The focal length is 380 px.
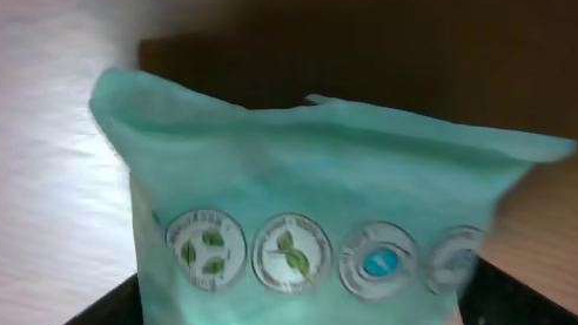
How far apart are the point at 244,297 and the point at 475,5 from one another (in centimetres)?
7.3

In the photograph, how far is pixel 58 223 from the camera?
0.09 metres

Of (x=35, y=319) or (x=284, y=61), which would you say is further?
(x=35, y=319)

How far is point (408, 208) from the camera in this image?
0.07 m

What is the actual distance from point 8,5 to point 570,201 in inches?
5.44

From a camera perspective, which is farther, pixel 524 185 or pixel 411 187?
pixel 524 185

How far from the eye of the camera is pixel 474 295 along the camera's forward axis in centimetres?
7.8

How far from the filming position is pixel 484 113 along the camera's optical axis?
0.286 feet

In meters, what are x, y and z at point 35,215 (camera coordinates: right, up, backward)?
(-0.060, -0.012, -0.091)

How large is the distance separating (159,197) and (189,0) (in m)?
0.04

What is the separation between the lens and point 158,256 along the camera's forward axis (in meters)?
0.07

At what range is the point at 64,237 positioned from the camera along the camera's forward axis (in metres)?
0.10

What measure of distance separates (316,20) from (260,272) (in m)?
0.05

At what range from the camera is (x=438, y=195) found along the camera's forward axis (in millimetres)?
68

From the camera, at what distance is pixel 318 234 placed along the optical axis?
6.6cm

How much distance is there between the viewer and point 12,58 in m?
0.07

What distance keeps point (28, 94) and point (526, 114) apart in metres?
0.11

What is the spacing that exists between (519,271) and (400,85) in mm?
75

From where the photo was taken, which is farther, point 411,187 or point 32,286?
point 32,286

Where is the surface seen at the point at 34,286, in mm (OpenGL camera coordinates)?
(-67, -33, -101)

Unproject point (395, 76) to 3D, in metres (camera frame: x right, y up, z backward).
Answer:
(0.023, 0.019, -0.082)
